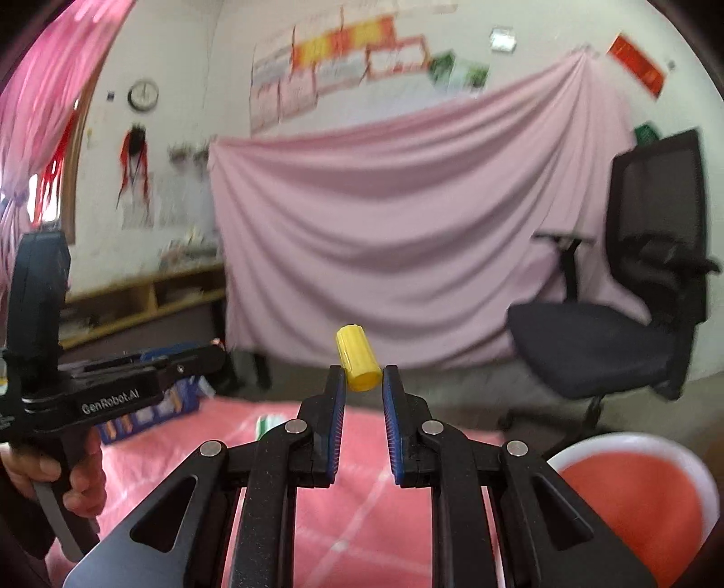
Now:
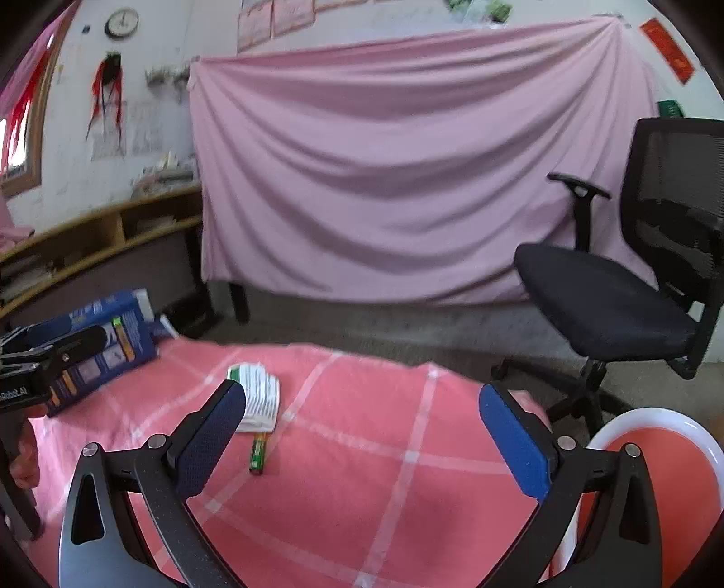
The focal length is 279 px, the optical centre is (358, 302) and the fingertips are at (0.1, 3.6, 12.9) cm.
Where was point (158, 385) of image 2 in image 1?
[201, 428]
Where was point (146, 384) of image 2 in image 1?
[192, 428]
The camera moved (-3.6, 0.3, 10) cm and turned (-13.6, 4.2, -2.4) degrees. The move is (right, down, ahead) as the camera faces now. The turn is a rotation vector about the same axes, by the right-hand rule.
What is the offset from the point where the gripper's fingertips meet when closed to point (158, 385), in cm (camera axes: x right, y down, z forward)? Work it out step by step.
Match in image 1: (201, 428)
Lens distortion: too large to triangulate
Estimated depth: about 22.9 cm
Right of the camera: about -21.3 cm
Down from the camera: about 8.8 cm
From the fingertips = (right, down, depth) - fingertips = (-21.3, 8.8, 22.9) - (0.1, 3.6, 12.9) = (-21.4, 5.2, 10.0) cm
Would closing now pinch that exact spot? no
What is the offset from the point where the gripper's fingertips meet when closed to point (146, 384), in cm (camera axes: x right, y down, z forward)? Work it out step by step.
Match in image 1: (192, 428)
Lens distortion: too large to triangulate
Estimated depth: about 22.5 cm
Right of the camera: about -22.9 cm
Down from the camera: about 8.9 cm
From the fingertips = (right, down, depth) - fingertips = (-22.9, 8.9, 22.5) - (0.1, 3.6, 12.9) = (-23.0, 5.3, 9.6) cm
Would closing now pinch that exact spot? no
